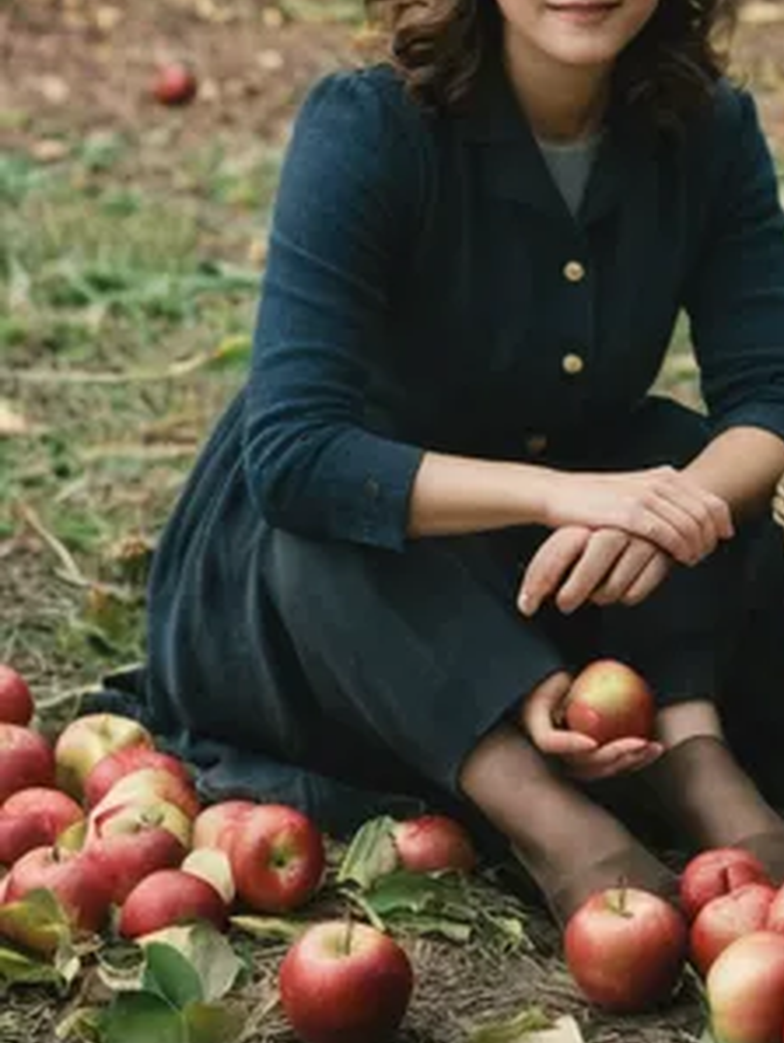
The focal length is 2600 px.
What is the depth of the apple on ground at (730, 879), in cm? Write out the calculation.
Endpoints: (680, 902), (762, 864)
Real size: about 9.3 cm
Apparent size = sqrt((762 - 680)^2 + (902 - 864)^2) = 90 px
Depth = focal length * real size / apparent size = 2600 * 9.3 / 90 = 268.7 cm
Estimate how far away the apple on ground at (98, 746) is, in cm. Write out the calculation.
Endpoints: (57, 783), (137, 721)
Real size: about 12.2 cm
Apparent size = sqrt((137 - 57)^2 + (783 - 721)^2) = 101 px
Depth = focal length * real size / apparent size = 2600 * 12.2 / 101 = 314.1 cm
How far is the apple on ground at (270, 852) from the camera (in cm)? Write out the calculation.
Endpoints: (276, 804), (276, 914)
Real size: about 11.9 cm
Apparent size = 914 - 804 = 110 px
Depth = focal length * real size / apparent size = 2600 * 11.9 / 110 = 281.3 cm
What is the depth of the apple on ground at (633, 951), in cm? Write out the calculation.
Endpoints: (626, 887), (626, 1014)
Real size: about 12.6 cm
Apparent size = 1014 - 887 = 127 px
Depth = focal length * real size / apparent size = 2600 * 12.6 / 127 = 258.0 cm
